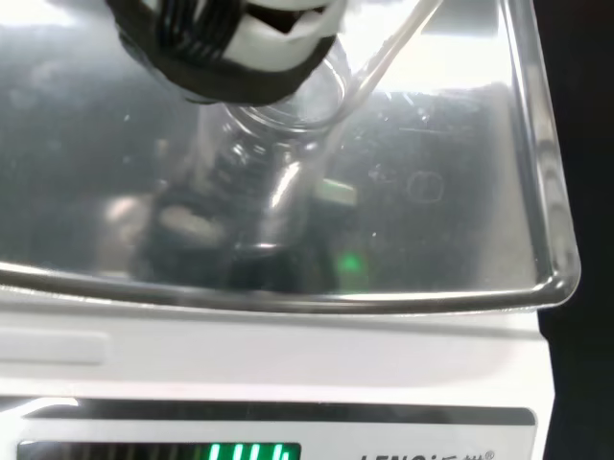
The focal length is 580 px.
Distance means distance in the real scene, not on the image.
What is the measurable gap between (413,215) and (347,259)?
27mm

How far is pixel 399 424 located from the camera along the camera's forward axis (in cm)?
18.0

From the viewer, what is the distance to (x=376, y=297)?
16.9 centimetres

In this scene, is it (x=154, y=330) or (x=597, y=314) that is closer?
(x=154, y=330)

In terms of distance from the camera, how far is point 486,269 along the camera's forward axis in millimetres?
180

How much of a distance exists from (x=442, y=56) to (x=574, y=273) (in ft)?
0.281

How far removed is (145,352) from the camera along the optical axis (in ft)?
0.540

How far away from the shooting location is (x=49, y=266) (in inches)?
5.98

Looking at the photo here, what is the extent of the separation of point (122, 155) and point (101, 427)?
0.246 feet

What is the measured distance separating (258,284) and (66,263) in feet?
0.165

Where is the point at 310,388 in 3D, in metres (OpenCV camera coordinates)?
(0.000, 0.047, 0.174)

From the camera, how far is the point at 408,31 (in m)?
0.206

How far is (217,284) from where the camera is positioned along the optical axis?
0.161m

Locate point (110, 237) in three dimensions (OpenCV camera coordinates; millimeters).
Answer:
(-53, 2, 158)

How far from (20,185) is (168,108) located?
46 mm

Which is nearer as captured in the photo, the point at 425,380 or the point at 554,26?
the point at 425,380

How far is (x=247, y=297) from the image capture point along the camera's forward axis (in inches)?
6.31

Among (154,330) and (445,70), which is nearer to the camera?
(154,330)

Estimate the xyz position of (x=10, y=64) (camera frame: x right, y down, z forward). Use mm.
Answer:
(-84, -47, 167)

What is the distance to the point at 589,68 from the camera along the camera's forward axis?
22.8cm

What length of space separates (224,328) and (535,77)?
13.7 cm
